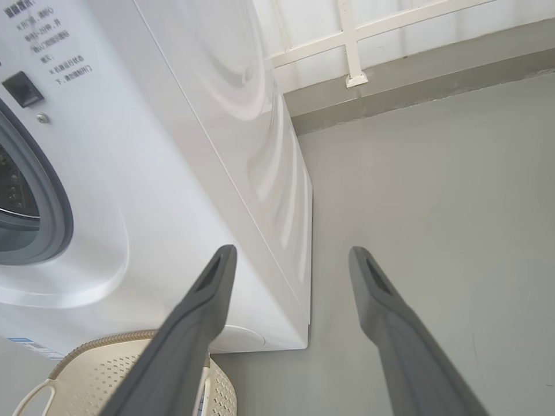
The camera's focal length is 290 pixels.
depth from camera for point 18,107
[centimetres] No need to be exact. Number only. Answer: 21
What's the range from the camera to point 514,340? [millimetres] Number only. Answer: 355
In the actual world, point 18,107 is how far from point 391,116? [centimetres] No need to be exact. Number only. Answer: 88
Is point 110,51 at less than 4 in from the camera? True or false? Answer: False
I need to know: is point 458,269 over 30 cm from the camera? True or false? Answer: True
